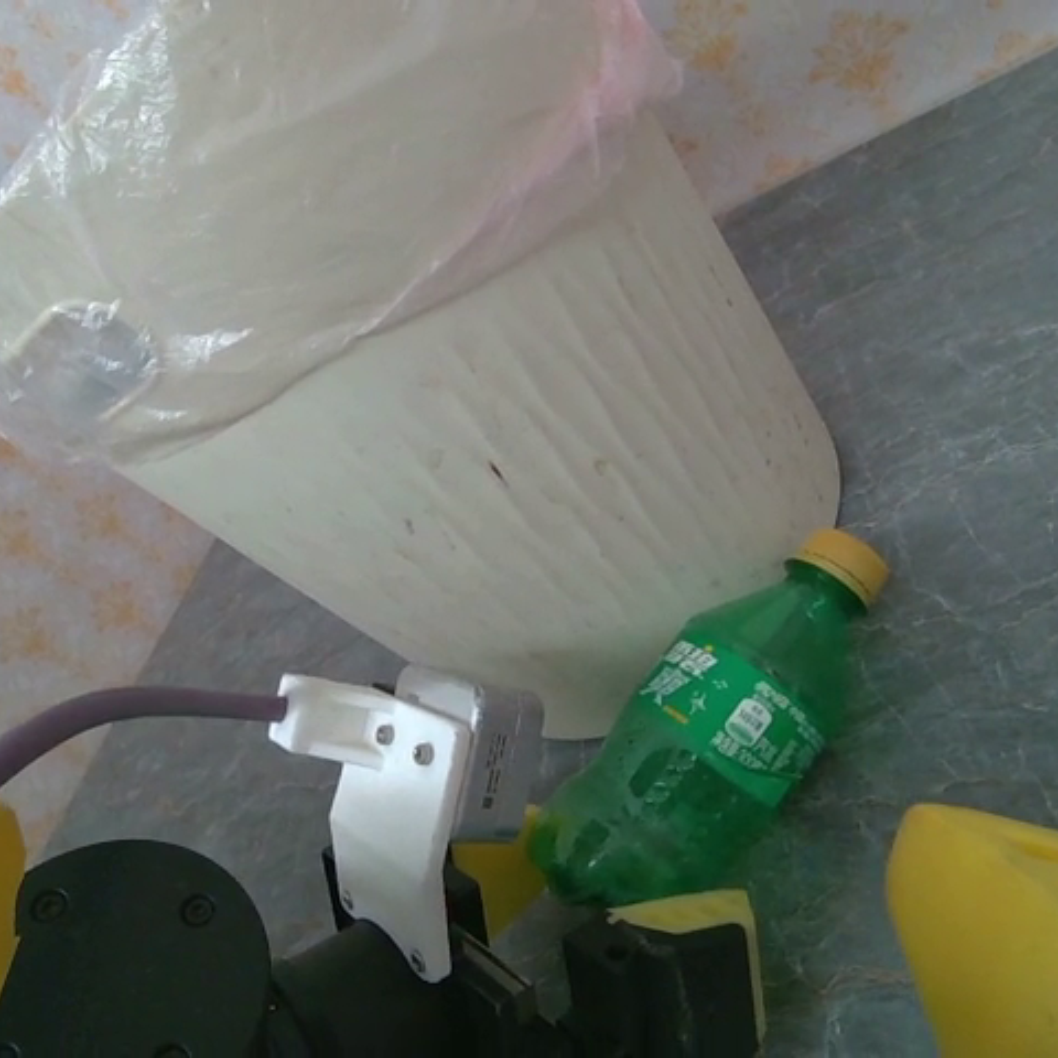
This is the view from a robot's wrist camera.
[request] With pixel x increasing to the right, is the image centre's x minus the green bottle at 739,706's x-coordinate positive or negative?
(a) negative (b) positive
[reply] a
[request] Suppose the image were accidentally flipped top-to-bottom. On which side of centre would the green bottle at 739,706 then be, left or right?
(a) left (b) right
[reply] b
